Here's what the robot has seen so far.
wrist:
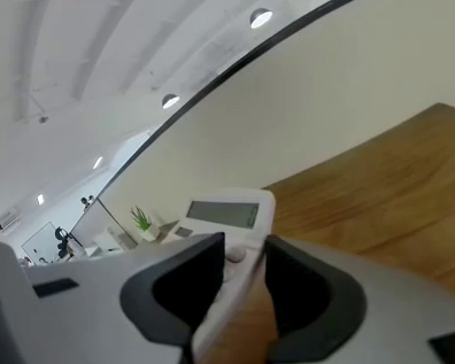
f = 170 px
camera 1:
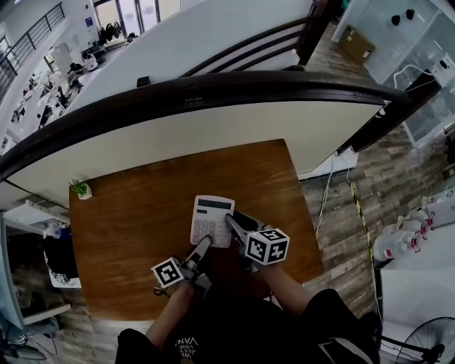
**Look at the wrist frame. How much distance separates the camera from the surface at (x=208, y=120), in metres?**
0.4 m

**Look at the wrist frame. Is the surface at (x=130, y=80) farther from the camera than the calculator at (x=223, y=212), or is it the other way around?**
the surface at (x=130, y=80)

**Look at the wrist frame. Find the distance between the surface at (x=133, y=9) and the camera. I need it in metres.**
1.9 m

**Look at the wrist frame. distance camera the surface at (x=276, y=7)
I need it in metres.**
2.8 m

